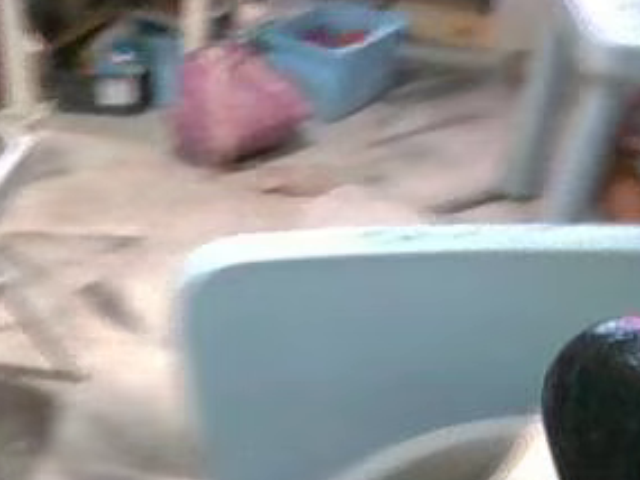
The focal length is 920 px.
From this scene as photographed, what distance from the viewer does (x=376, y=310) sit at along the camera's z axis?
0.478 meters

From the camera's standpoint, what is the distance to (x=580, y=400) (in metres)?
0.099

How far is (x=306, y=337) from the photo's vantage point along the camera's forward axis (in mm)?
480

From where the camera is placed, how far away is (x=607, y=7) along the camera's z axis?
4.768 feet

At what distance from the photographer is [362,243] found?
474 mm

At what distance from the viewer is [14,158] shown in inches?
40.16

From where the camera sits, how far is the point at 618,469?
9.0 cm

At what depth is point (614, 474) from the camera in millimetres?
91

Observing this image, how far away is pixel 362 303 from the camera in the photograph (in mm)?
476
